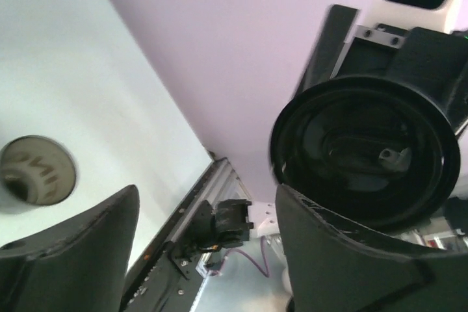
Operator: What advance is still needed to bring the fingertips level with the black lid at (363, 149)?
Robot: 17 mm
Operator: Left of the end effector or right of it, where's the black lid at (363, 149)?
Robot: right
